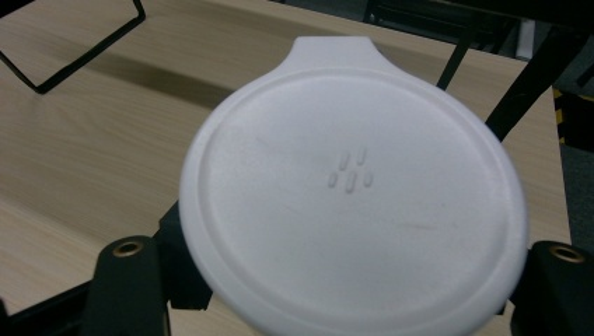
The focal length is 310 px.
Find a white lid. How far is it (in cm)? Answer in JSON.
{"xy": [353, 206], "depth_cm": 6.7}
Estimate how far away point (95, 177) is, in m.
0.31
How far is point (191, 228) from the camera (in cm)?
6.6
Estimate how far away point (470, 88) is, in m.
0.41
